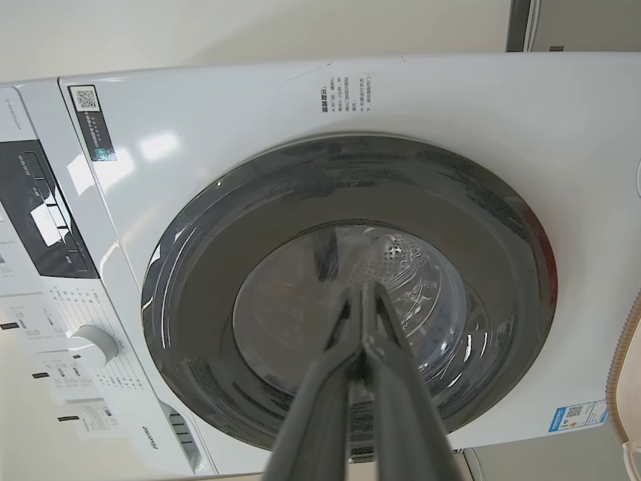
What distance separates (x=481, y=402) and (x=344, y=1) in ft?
2.154

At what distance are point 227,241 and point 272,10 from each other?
0.427 meters

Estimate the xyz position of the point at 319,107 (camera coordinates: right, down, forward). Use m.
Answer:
(-0.001, -0.120, 0.319)

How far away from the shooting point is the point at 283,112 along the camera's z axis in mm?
323

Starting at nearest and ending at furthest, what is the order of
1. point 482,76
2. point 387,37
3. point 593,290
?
point 482,76 → point 593,290 → point 387,37

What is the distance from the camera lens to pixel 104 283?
0.424 m

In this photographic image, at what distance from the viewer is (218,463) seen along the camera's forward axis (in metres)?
0.595

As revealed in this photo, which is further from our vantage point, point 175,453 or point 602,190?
point 175,453

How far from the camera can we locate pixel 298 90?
313mm

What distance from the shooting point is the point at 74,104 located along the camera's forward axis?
1.082 feet

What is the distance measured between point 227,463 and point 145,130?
532 mm

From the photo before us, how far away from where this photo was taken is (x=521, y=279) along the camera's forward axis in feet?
1.228

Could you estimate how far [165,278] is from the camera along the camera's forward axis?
1.227 feet

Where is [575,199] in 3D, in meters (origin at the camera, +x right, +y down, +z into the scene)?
(0.276, -0.044, 0.354)

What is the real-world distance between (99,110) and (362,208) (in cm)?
25.2

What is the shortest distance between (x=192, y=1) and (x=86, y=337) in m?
0.512

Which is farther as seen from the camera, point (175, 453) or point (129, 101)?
point (175, 453)

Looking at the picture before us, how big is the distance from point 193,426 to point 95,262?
0.293 metres

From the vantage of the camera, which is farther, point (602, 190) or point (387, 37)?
point (387, 37)

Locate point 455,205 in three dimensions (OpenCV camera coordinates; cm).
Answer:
(12.6, -3.2, 32.0)

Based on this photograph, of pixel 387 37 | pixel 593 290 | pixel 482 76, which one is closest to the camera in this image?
pixel 482 76

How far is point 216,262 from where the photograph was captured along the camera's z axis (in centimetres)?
36.6

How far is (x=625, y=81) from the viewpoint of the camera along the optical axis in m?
0.296
